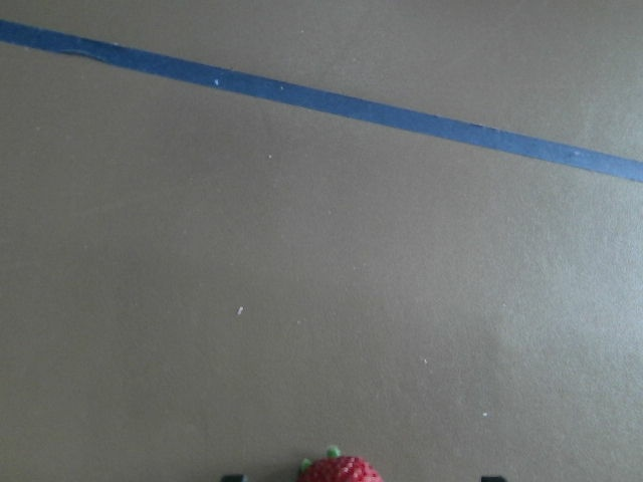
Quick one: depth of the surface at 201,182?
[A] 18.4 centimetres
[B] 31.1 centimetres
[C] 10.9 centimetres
[A] 18.4 centimetres
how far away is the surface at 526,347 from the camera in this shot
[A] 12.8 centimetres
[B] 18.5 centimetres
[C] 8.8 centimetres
[B] 18.5 centimetres
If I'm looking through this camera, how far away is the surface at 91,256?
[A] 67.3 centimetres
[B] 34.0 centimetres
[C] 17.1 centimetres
[C] 17.1 centimetres
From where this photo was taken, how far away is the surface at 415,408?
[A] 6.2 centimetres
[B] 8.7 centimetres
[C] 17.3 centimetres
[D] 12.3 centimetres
[C] 17.3 centimetres
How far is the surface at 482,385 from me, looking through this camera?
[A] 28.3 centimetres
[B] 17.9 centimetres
[B] 17.9 centimetres
